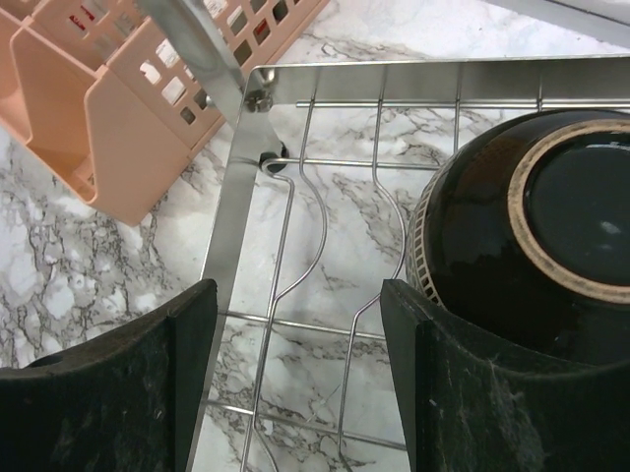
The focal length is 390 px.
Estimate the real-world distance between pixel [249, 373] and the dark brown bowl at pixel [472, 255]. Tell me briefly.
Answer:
Roughly 15.2 cm in a straight line.
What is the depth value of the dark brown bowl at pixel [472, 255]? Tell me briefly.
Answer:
About 12.0 cm.
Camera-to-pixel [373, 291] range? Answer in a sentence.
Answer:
I'd estimate 22.0 cm.
